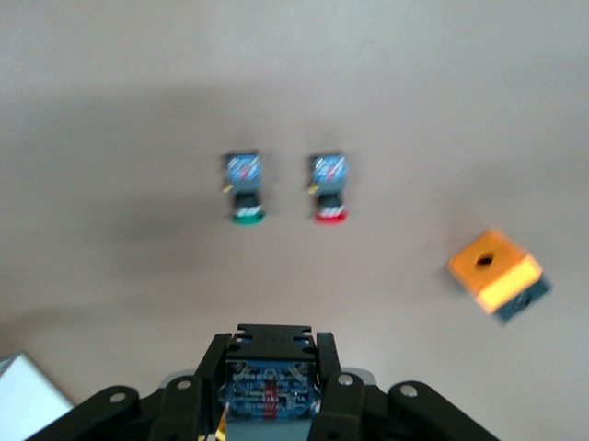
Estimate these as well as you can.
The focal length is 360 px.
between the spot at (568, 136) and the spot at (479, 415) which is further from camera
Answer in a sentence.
The spot at (479, 415) is more distant.
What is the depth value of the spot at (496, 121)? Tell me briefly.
Somewhere near 0.406 m.
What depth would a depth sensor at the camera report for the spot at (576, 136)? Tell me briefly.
Approximately 0.422 m.
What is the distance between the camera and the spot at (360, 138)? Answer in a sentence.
It's about 0.401 m away.
